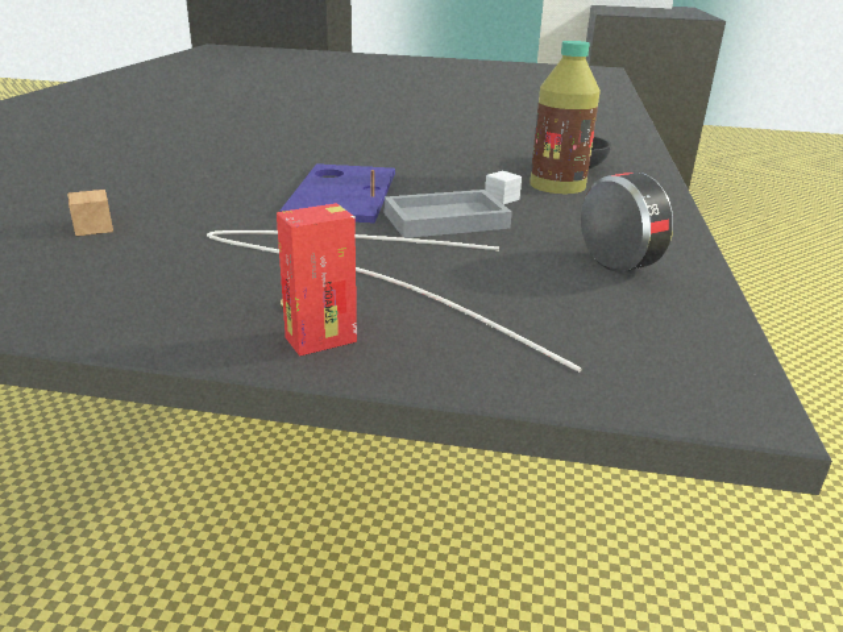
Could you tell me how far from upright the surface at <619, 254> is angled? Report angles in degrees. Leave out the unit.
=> 0
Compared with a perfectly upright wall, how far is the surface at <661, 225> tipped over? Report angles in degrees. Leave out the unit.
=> 15
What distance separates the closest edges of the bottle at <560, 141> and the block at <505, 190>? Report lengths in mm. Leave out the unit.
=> 49
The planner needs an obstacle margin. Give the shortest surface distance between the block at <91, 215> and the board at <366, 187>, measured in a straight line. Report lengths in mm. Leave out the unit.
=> 161
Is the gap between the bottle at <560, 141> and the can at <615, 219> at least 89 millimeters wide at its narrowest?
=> Yep
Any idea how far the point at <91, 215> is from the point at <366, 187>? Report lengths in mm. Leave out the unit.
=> 291
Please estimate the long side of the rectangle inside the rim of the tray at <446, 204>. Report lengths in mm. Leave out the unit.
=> 101
